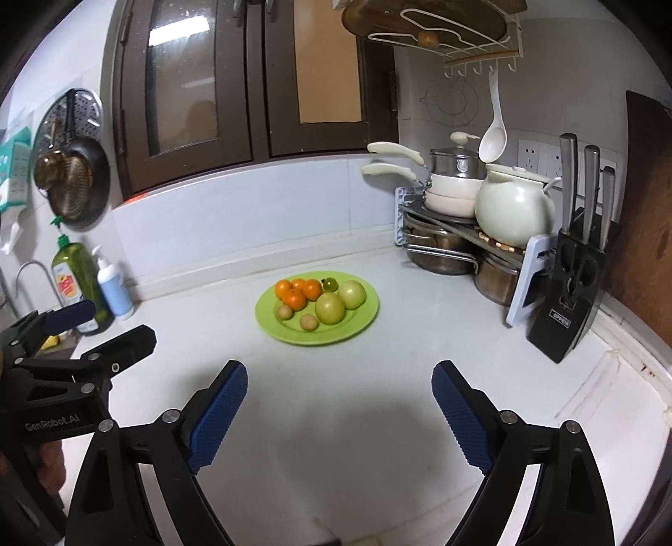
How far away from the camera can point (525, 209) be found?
1.032 feet

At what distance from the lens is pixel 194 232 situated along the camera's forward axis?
0.526 metres

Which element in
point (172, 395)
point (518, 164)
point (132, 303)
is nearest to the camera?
point (172, 395)

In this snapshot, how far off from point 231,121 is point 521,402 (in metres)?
0.784

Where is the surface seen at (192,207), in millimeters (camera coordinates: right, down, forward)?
(-336, -184, 496)

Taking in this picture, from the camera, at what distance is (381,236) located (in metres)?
0.684

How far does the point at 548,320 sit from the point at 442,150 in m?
0.408

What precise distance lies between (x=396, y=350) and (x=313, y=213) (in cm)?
39.1

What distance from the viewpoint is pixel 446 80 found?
0.442 meters

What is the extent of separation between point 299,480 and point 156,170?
69.0 centimetres

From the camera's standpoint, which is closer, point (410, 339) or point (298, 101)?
point (410, 339)

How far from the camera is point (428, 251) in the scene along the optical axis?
50.9 centimetres

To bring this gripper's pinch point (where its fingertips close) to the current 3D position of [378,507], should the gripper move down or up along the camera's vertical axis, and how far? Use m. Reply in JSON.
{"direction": "down", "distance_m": 0.177}

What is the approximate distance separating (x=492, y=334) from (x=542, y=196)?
24.9 cm

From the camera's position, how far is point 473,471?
0.199m

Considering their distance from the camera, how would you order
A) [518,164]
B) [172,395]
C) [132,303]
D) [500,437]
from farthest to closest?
[132,303]
[518,164]
[172,395]
[500,437]

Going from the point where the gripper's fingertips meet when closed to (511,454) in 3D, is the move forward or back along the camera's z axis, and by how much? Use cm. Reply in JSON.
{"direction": "back", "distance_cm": 7.6}

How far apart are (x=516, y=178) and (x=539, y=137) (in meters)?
0.238

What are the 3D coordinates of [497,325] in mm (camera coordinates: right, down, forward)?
(284, 67, 403)

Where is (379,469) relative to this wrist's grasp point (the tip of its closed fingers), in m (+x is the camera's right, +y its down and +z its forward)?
(0.040, 0.153, 0.092)

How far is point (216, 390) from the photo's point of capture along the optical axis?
3.34 inches

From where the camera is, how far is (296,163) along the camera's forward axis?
53.4 cm

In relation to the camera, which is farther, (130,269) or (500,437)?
(130,269)

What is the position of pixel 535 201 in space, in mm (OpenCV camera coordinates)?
(305, -136, 303)

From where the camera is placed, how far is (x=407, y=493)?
0.193m

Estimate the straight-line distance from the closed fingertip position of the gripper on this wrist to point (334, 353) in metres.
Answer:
0.258

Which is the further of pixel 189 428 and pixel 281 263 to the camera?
pixel 281 263
